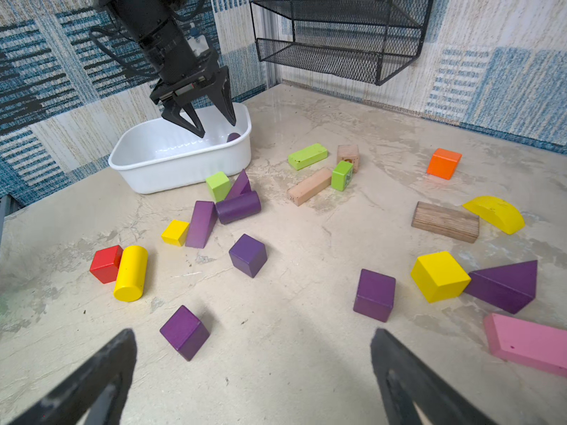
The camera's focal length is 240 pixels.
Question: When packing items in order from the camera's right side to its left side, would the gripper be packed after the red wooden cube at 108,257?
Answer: no

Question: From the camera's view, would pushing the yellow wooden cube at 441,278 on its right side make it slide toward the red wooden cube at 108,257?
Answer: yes

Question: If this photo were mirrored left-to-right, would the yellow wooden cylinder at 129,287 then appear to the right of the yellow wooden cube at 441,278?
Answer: yes

